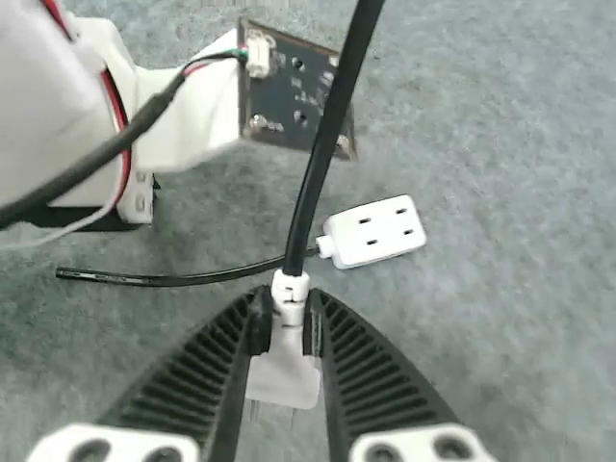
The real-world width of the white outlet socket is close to 0.031 metres.
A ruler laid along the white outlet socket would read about 0.057 metres.
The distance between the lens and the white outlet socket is 0.229 metres.
